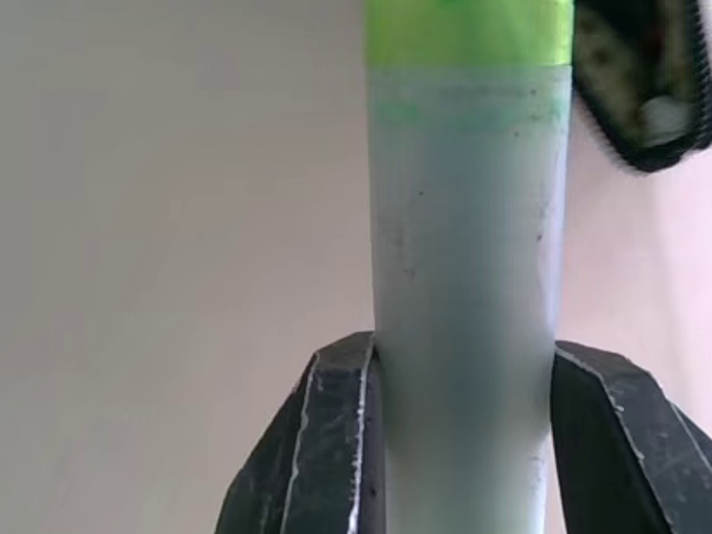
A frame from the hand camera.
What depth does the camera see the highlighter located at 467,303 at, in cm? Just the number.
8.3
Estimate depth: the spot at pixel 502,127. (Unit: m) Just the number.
0.077
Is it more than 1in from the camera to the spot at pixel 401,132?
Yep.
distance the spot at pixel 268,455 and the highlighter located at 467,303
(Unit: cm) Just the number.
3.1
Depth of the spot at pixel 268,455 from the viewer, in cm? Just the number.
6.7
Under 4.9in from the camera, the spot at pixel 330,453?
Yep.
